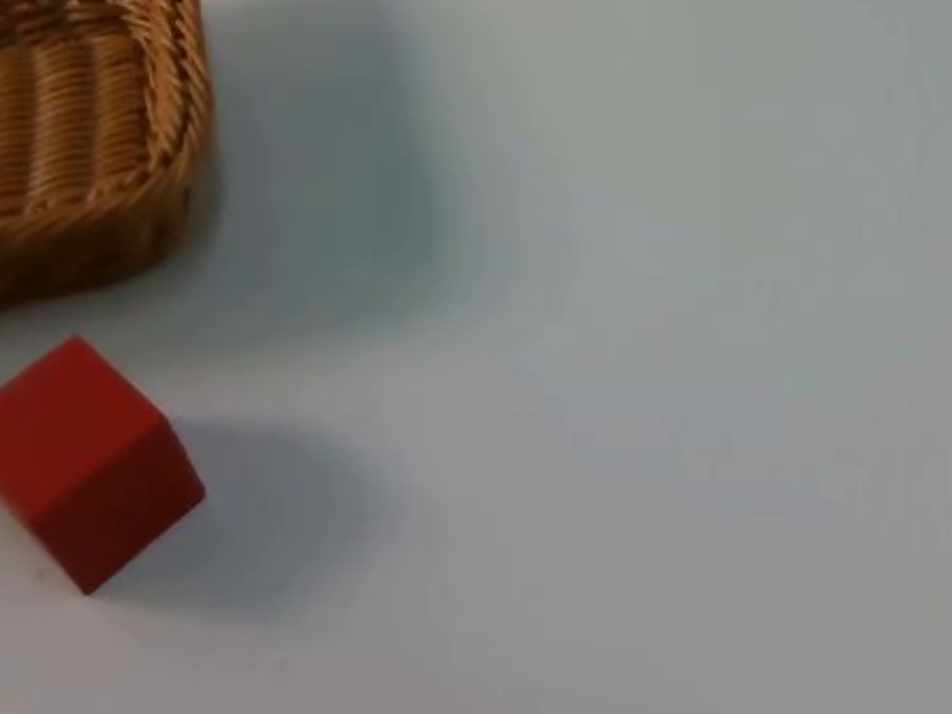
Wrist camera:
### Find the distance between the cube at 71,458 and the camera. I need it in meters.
0.393m or so.

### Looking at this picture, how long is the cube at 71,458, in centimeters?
I'd say 6.8cm.

